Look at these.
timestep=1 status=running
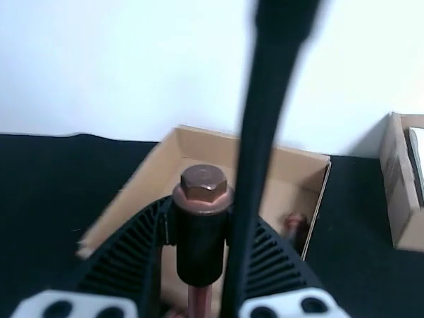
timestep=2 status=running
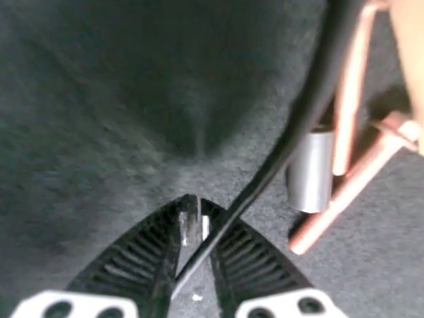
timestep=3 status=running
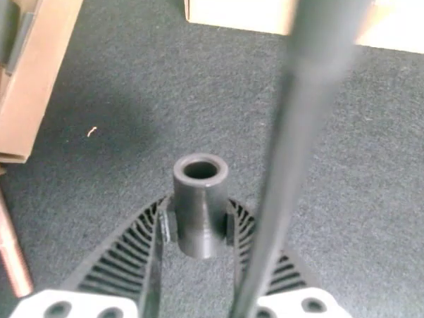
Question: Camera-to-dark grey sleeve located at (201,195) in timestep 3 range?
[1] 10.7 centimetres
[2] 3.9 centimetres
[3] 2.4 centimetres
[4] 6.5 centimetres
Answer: [1] 10.7 centimetres

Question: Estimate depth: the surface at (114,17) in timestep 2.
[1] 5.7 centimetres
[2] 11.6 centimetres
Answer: [2] 11.6 centimetres

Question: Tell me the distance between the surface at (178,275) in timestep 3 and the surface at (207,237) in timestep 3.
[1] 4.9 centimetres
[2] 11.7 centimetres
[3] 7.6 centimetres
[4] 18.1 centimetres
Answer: [3] 7.6 centimetres

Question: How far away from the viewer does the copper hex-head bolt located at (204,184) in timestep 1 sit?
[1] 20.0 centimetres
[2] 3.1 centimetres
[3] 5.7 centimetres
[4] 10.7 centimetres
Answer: [4] 10.7 centimetres

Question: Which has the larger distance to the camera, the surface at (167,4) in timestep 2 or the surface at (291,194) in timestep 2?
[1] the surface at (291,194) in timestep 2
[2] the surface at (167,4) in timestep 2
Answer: [1] the surface at (291,194) in timestep 2

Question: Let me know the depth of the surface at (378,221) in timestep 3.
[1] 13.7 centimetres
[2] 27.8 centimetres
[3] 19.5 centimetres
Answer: [3] 19.5 centimetres

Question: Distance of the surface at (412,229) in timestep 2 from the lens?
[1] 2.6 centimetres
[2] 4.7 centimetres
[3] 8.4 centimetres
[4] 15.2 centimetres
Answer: [4] 15.2 centimetres

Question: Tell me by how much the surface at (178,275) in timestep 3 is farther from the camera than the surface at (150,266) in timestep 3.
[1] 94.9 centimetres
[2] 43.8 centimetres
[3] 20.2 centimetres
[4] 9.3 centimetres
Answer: [4] 9.3 centimetres

